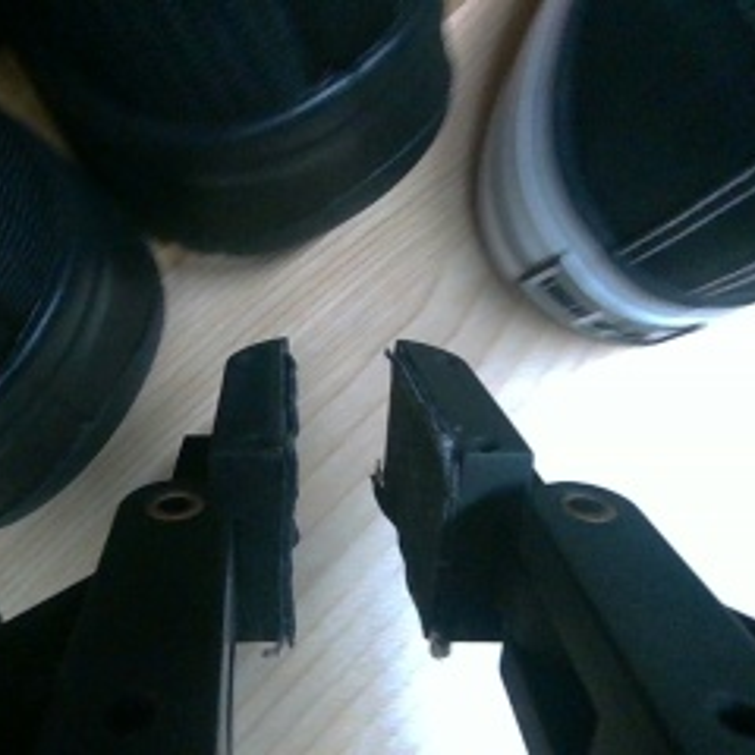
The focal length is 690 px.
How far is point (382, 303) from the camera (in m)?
0.165
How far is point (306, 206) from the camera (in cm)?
13.5
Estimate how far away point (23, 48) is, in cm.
13.5
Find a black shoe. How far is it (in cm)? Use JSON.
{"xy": [246, 108], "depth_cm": 11.6}
